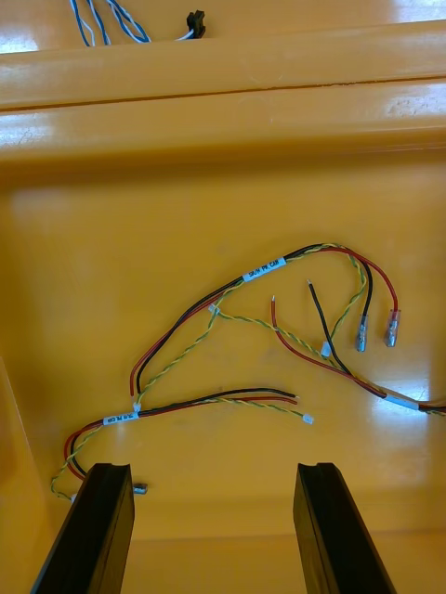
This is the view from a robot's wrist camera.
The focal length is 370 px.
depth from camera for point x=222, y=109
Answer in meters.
approximately 0.117 m

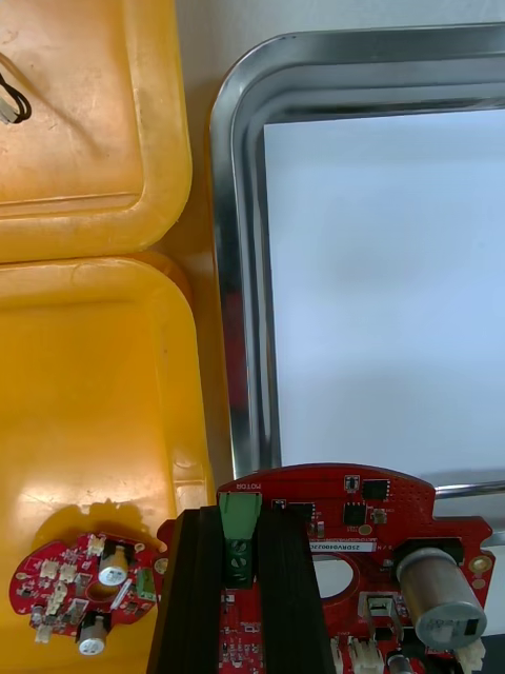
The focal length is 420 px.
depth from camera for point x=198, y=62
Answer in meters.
approximately 0.181 m

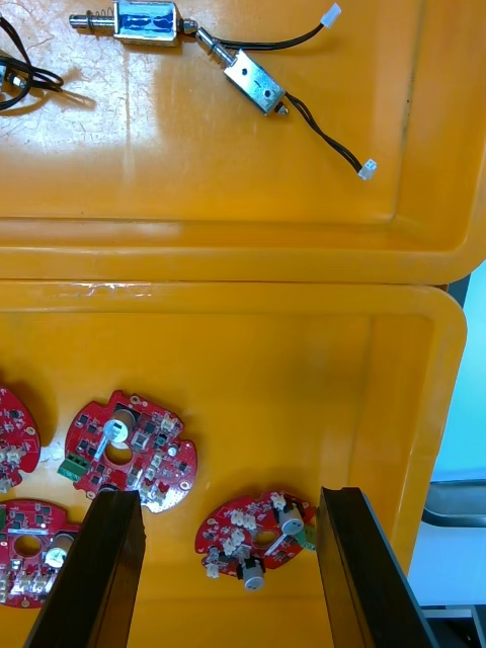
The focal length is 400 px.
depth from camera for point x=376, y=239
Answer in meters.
approximately 0.198 m

